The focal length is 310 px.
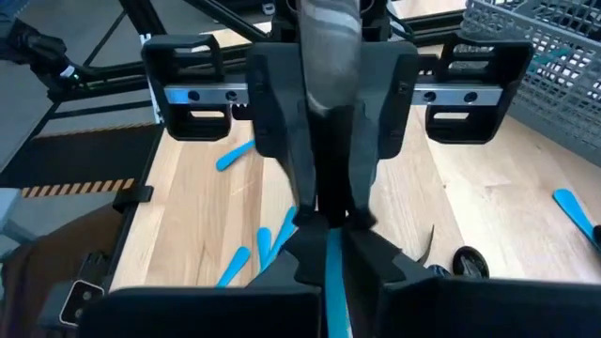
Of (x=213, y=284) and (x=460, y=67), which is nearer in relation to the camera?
(x=460, y=67)

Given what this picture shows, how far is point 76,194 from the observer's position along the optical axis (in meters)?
1.629

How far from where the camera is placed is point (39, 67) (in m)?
0.580

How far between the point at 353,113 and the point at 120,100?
2433 millimetres

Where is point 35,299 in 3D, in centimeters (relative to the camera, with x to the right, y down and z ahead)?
(-48.3, 23.0, 54.4)

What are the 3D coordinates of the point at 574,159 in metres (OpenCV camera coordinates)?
(0.336, -0.016, 0.372)

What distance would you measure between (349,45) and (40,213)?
205.2 centimetres

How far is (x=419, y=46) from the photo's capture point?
552mm

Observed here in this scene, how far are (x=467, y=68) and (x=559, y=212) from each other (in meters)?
0.294

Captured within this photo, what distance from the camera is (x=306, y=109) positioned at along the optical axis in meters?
0.121

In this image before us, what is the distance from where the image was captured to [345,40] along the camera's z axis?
10.5cm

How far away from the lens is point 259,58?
0.423 feet

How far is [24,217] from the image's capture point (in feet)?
5.213

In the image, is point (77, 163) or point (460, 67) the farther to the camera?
point (77, 163)

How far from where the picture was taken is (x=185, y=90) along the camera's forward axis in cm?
15.5

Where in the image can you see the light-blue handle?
[328,258]

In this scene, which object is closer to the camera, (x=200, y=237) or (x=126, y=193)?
(x=200, y=237)
